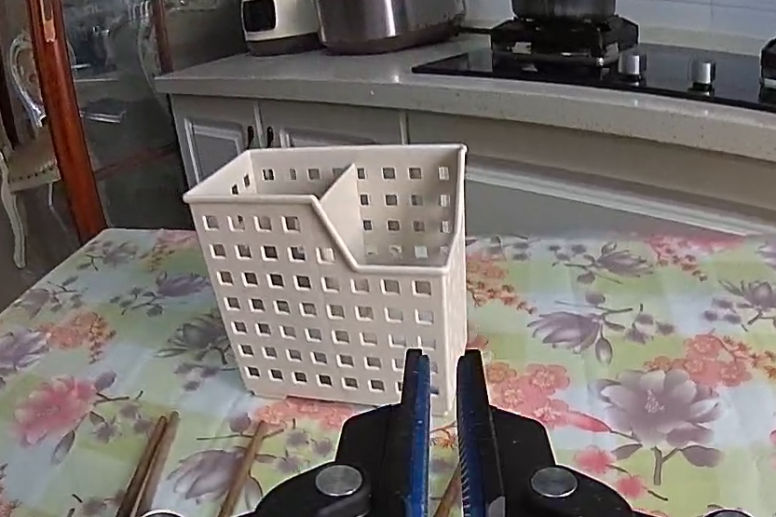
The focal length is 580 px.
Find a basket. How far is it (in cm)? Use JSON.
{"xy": [335, 258], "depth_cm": 30.3}
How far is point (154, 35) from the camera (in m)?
1.416
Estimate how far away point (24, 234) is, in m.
2.230
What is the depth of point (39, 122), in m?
2.754
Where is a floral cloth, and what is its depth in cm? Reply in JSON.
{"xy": [702, 372], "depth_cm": 35.9}
